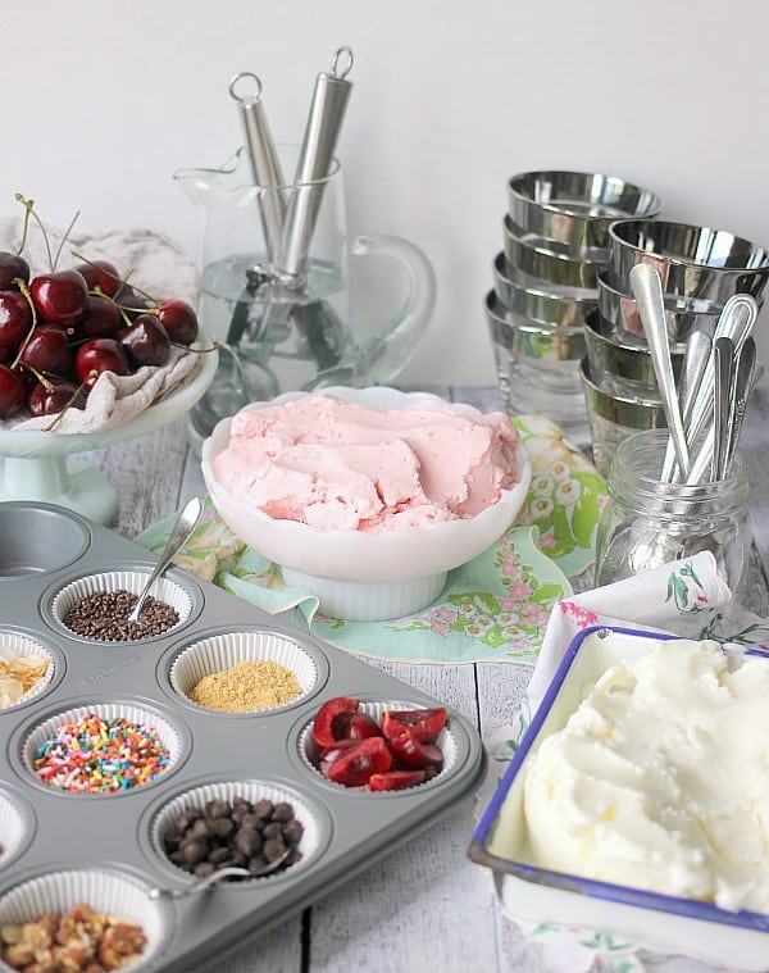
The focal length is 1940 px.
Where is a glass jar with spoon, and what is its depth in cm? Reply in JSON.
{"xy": [670, 514], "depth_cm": 97.9}
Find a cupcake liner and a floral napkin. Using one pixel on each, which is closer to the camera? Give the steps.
Cupcake liner: pixel (251, 795), depth ≈ 84.9 cm
Floral napkin: pixel (472, 592), depth ≈ 104.3 cm
Compare the depths: 84.9 < 104.3
Closer: cupcake liner
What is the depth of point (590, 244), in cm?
116.2
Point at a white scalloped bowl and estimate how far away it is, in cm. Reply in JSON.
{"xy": [358, 553], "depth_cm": 97.2}
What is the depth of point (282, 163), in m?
1.205
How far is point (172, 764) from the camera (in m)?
0.855
